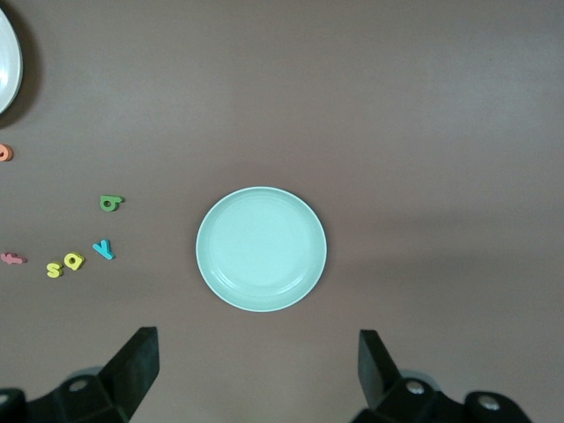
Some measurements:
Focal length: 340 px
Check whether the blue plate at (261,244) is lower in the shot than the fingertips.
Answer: No
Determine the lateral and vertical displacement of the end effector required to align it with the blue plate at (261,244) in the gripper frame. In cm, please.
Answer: 2.2 cm to the left, 3.3 cm down
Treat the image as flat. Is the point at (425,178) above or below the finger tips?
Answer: Above
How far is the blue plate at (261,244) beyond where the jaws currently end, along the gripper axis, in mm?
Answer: About 372 mm
